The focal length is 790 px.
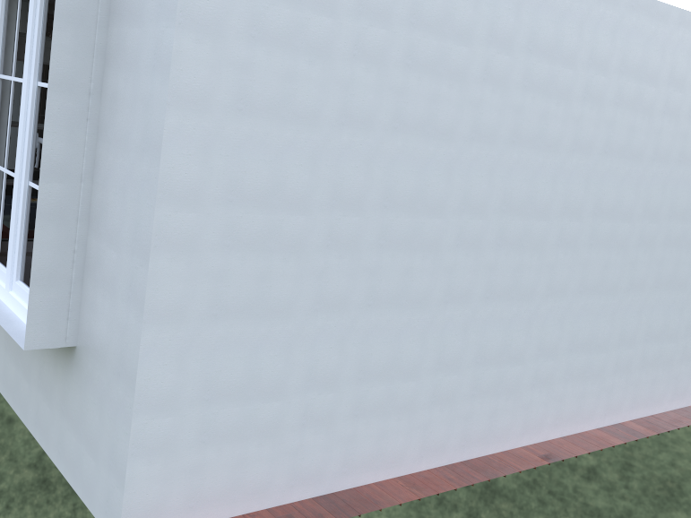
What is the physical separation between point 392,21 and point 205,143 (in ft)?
3.85

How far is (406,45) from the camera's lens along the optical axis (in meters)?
3.95

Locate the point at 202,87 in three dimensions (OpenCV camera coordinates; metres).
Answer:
(-0.60, -0.73, 3.29)

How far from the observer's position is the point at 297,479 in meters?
4.18

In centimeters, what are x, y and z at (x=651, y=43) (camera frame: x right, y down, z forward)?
(202, -143, 527)

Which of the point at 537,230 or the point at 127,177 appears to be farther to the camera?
the point at 537,230

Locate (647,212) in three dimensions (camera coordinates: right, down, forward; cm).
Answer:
(213, -33, 571)

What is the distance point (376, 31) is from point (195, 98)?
1.04 m

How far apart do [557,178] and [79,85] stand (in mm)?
2914

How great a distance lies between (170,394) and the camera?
3.57 meters

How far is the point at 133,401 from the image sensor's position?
3456mm

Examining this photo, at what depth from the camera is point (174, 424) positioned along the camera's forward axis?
11.9 ft

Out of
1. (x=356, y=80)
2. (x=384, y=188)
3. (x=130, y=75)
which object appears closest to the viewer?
(x=130, y=75)

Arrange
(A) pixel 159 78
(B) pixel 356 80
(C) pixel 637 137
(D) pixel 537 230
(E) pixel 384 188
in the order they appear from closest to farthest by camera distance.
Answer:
1. (A) pixel 159 78
2. (B) pixel 356 80
3. (E) pixel 384 188
4. (D) pixel 537 230
5. (C) pixel 637 137

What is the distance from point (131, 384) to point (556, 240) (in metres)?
2.87

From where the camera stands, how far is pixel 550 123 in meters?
4.81

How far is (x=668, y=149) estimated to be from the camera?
18.7 ft

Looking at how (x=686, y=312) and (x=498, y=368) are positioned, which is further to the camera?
(x=686, y=312)

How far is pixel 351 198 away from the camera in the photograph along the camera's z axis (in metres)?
3.96

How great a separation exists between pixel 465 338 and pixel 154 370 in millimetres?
2009

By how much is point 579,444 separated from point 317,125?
3151 mm

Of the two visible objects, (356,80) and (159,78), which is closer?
(159,78)

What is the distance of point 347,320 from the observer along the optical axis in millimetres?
4136
